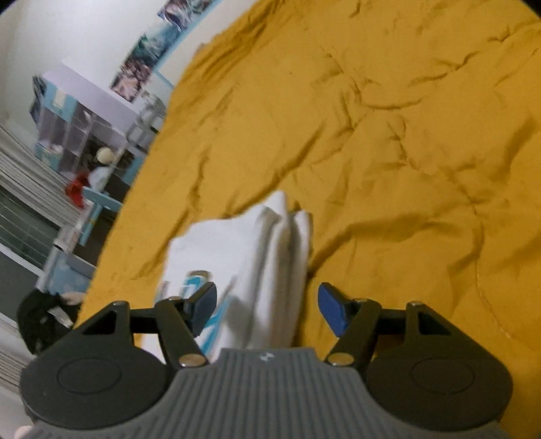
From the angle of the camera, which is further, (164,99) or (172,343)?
(164,99)

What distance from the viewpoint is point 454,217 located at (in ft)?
0.413

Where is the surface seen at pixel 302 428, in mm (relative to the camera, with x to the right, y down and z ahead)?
(6, 41, 39)

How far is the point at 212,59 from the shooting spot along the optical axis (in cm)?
134.5

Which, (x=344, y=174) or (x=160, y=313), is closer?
(x=160, y=313)

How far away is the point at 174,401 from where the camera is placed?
0.141 ft

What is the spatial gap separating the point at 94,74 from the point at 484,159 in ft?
9.677

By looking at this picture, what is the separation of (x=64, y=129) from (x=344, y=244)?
127.27 inches

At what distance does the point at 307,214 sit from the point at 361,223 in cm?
5.4

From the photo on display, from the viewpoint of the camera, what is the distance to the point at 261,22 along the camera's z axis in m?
1.177

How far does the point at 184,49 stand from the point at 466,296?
2318mm

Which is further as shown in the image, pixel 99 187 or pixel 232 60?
pixel 99 187

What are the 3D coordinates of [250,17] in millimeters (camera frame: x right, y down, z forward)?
(-128, -1293, 1162)

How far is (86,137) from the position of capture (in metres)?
2.211

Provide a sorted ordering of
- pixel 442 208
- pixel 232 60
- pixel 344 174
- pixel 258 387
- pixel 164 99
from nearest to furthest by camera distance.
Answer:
pixel 258 387, pixel 442 208, pixel 344 174, pixel 232 60, pixel 164 99

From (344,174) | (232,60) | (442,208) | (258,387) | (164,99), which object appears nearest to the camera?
(258,387)

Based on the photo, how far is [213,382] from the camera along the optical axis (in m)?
0.050

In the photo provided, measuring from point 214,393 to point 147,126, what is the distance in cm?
229.0

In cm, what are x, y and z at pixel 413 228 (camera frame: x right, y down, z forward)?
(9.1, 0.1, 14.4)

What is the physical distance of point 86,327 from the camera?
6.2cm

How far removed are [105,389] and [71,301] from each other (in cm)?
271.1

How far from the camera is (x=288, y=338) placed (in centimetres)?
13.6

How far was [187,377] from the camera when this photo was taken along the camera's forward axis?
5.0 centimetres
